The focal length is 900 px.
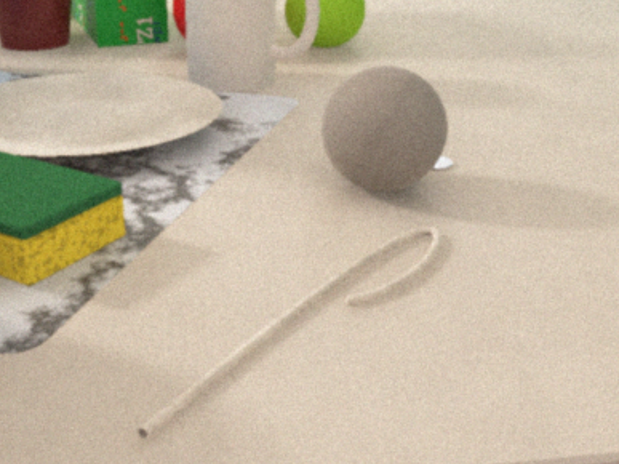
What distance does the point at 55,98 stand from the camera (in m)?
0.63

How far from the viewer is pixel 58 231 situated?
39.0cm

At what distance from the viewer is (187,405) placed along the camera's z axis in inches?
12.24

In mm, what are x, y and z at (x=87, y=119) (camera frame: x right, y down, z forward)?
(-149, -76, 594)

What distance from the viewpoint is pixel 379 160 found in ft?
1.52

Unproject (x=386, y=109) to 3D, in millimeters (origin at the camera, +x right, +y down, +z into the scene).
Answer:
(38, -61, 457)

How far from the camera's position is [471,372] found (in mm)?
337

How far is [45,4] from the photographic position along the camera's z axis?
775 millimetres

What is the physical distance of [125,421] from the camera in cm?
30.1

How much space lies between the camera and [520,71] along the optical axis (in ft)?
2.44

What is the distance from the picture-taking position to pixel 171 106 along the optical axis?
60.9 centimetres
